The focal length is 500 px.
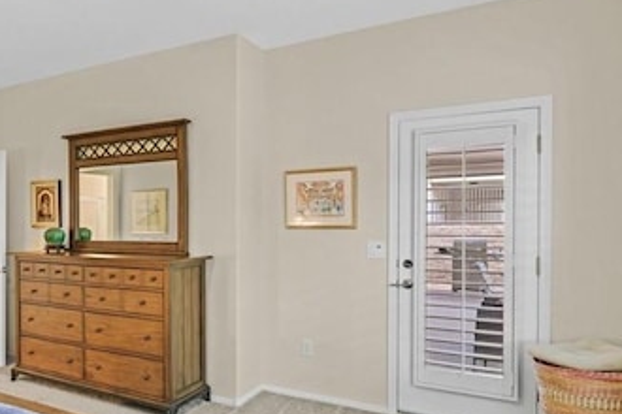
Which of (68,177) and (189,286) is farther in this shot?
(68,177)

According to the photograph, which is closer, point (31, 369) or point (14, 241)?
point (31, 369)

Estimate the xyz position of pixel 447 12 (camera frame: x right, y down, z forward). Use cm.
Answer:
(84, -125, 348)

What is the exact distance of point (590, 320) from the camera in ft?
10.4

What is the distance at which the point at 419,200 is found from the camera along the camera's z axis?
352 centimetres

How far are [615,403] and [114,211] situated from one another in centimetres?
349

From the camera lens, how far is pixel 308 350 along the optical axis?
148 inches

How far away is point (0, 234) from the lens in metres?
4.33

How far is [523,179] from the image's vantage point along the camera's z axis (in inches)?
131

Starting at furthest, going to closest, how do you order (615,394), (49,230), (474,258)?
1. (49,230)
2. (474,258)
3. (615,394)

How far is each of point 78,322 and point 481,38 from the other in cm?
339

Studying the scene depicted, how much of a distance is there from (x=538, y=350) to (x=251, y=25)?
2670 mm

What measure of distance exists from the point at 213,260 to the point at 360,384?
1.37m

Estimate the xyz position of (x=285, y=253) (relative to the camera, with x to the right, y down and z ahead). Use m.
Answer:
(-0.22, 0.36, 3.89)

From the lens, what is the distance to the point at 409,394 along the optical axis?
3502 mm

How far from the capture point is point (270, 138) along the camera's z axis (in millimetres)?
3979

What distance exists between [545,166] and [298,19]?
5.91 feet

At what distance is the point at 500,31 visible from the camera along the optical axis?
3.37 m

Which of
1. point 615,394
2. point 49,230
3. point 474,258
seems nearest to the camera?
point 615,394

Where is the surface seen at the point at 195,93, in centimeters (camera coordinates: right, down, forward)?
(-90, -86, 375)

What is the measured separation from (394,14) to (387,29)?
0.47 ft

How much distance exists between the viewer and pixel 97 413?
326cm

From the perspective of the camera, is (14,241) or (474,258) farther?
(14,241)
